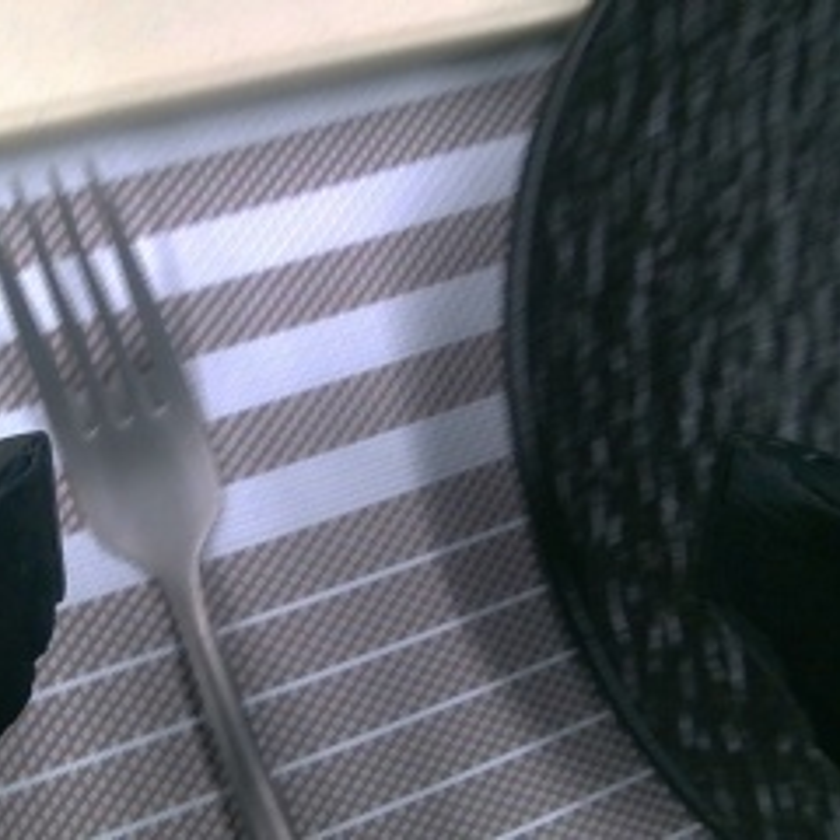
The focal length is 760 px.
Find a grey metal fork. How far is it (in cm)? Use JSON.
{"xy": [127, 421], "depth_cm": 13.0}
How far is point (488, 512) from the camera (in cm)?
13.9
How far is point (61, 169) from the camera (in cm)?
13.1
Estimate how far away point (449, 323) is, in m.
0.141
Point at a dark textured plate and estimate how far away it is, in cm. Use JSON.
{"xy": [782, 250], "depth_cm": 14.0}
